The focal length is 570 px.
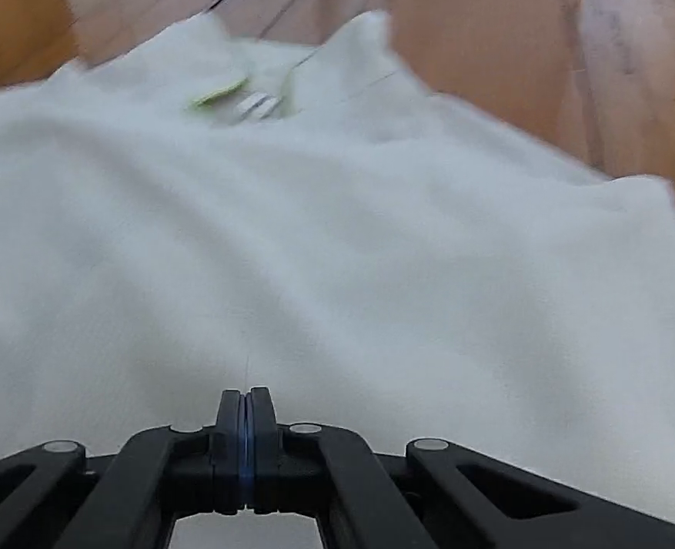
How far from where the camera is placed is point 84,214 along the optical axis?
0.266 metres

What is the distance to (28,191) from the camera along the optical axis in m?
0.281

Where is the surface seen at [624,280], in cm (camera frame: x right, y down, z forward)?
(14.2, 0.3, 25.6)

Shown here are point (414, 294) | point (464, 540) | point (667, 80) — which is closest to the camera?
point (464, 540)

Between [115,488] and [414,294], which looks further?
[414,294]

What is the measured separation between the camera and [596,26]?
1.702 feet

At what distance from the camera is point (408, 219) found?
0.268m

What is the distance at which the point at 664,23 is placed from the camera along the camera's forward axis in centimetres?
55.1

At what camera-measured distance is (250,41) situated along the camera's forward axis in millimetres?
451

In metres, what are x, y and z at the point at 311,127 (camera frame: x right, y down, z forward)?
(-0.015, -0.089, 0.343)

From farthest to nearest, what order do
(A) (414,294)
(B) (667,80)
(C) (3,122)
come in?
(B) (667,80)
(C) (3,122)
(A) (414,294)

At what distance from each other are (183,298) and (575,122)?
1.043 ft

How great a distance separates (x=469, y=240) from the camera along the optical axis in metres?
0.258

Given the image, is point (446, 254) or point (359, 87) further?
point (359, 87)

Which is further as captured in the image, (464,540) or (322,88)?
(322,88)

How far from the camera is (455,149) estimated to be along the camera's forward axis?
329mm

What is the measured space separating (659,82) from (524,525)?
0.519m

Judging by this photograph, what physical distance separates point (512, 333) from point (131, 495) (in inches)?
7.34

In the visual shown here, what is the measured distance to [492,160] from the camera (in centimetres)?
32.7

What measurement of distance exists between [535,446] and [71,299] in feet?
0.660

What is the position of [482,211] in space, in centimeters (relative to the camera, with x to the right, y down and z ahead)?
(7.1, -3.0, 27.1)

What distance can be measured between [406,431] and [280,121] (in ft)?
0.725
